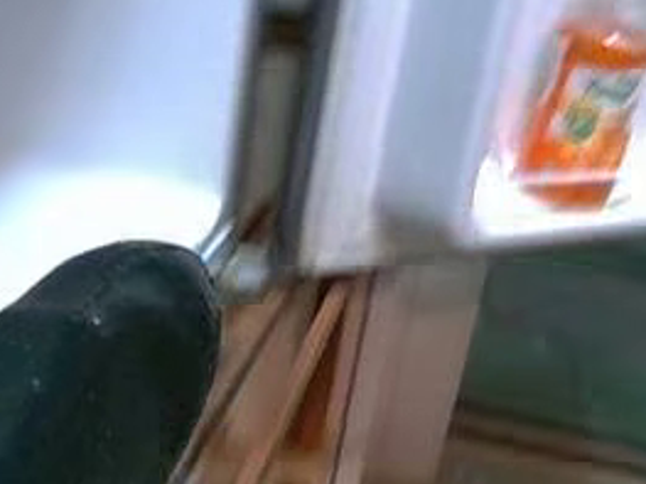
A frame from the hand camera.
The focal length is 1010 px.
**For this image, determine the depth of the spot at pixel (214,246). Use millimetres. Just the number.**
508

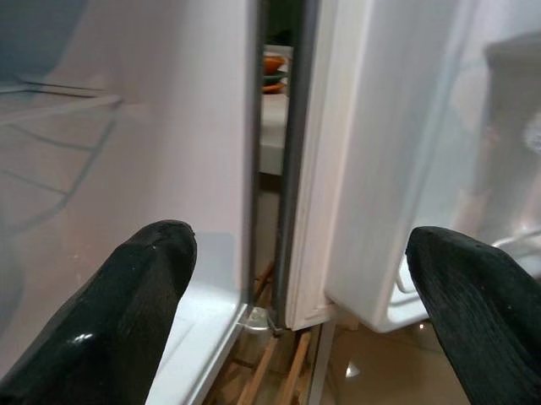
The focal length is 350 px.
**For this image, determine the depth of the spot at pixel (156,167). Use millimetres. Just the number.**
292

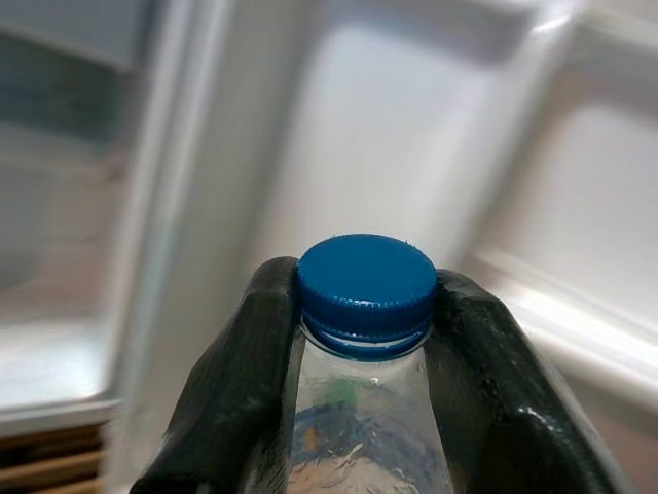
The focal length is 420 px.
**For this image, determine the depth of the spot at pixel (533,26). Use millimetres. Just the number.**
188

